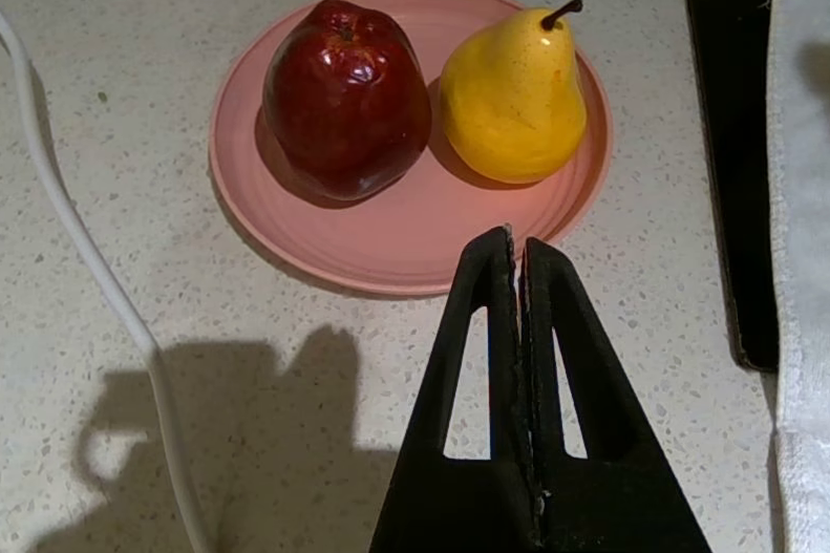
Measuring how far the red apple is from the yellow pear, with the tape's end hooked on the red apple, which way does the tape run across the photo: left or right?
Right
Would sliding the yellow pear leftward in the image start closing the horizontal gap to the red apple?
Yes
